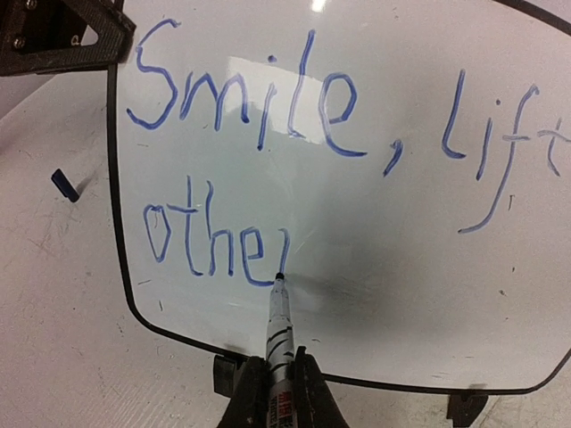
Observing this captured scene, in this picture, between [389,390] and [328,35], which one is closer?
[328,35]

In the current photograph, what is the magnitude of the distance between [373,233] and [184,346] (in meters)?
0.153

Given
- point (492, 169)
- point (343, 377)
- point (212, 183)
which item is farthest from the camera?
point (343, 377)

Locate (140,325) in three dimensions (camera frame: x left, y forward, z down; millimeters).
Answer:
(104, 204, 82)

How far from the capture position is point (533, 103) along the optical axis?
0.299ft

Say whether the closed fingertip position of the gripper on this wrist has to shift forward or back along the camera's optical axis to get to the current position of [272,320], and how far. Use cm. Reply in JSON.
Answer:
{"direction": "forward", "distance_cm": 2.0}

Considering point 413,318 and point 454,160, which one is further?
point 413,318

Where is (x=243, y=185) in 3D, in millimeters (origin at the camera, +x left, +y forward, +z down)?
(16, 132, -13)

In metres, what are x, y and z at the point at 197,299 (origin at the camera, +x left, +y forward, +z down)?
(0.045, 0.163, 0.047)

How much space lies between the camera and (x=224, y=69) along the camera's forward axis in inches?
4.52

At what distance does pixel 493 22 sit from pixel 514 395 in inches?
9.83

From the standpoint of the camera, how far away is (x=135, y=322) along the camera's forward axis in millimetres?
205

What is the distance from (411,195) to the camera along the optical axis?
11.7 centimetres

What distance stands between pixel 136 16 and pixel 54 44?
6.1cm

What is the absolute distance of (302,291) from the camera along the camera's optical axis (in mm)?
146

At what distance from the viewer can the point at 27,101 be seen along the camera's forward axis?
16.21 inches

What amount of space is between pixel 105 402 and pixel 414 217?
23.0 centimetres

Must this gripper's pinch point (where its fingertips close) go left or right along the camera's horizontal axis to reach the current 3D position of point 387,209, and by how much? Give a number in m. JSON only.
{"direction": "right", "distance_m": 0.043}

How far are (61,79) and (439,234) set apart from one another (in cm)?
63.6

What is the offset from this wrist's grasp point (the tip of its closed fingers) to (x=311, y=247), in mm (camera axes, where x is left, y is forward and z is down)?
(-12, 42, -37)

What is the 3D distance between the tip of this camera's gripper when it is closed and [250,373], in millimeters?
16

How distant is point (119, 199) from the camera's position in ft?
0.487

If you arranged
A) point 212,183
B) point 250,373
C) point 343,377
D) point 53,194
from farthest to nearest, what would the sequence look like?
point 53,194 → point 343,377 → point 212,183 → point 250,373

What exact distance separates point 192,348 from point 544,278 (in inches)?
8.74

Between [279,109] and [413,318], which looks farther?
[413,318]

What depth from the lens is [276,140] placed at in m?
0.122

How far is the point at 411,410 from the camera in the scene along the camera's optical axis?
0.167 m
